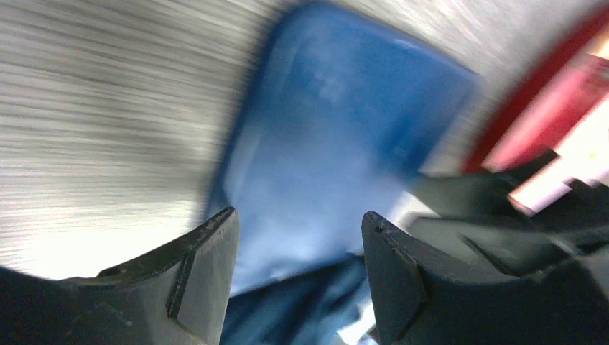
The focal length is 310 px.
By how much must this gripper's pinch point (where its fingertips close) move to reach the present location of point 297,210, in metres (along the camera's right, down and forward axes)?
(-0.002, 0.005, 0.053)

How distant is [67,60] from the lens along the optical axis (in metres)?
0.086

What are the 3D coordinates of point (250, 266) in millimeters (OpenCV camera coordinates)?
(-37, 62, 210)

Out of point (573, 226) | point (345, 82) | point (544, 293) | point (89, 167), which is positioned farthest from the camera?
point (573, 226)

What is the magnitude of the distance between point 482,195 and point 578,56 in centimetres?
15.6

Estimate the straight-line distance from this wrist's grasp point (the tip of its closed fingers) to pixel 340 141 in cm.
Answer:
5.6

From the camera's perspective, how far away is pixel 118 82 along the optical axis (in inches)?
3.83

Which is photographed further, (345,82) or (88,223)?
(345,82)

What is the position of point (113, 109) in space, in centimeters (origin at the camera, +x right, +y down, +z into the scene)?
(-6.3, -2.1, 10.2)

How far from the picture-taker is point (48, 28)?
8.0cm

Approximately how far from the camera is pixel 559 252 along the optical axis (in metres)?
0.180

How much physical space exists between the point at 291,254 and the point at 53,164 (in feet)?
0.532

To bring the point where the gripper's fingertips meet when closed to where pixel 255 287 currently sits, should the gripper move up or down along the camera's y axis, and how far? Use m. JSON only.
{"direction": "down", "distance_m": 0.067}

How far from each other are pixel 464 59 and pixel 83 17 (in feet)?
0.683

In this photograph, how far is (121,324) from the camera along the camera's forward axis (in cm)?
5.6

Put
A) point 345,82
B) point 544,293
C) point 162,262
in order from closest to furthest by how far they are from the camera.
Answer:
point 544,293 → point 162,262 → point 345,82

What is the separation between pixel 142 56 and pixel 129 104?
0.017 metres

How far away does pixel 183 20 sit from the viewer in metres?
0.096

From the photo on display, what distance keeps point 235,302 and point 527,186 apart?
24.8 centimetres

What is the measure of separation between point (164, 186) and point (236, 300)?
130mm

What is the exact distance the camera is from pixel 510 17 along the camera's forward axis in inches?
7.98

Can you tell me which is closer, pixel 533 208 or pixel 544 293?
pixel 544 293

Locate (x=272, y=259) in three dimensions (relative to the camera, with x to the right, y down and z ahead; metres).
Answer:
(-0.023, 0.060, 0.220)

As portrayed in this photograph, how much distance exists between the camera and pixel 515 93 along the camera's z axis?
288 millimetres

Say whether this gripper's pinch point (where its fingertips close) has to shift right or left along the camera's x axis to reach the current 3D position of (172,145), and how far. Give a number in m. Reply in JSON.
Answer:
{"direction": "left", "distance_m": 0.050}

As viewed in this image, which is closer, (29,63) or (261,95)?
(29,63)

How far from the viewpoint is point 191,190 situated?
0.144 meters
